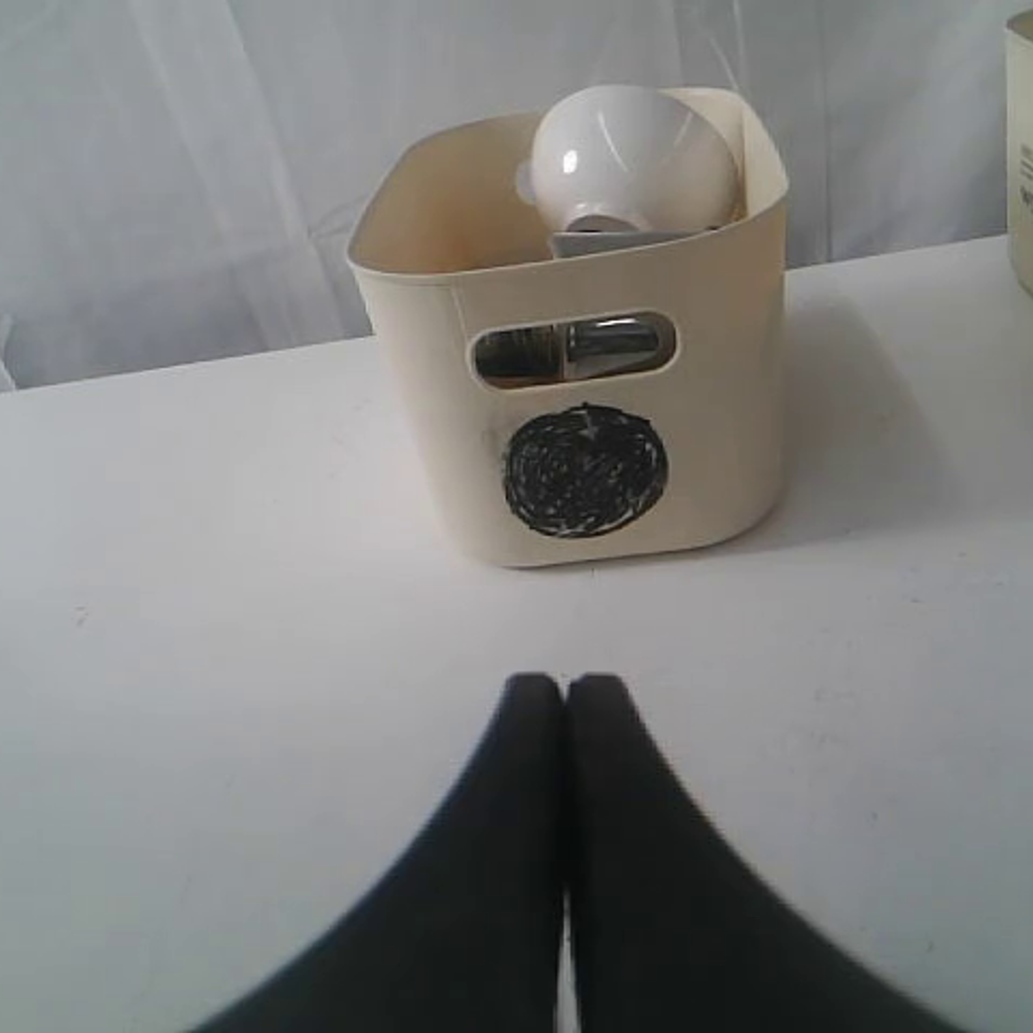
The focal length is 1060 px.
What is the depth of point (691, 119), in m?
0.509
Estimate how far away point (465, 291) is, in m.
0.376
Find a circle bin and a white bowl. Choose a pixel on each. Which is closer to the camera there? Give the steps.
Circle bin: pixel (635, 461), depth ≈ 42.0 cm
White bowl: pixel (627, 160), depth ≈ 50.7 cm
Depths: 42.0 < 50.7
Closer: circle bin
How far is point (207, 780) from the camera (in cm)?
38.3
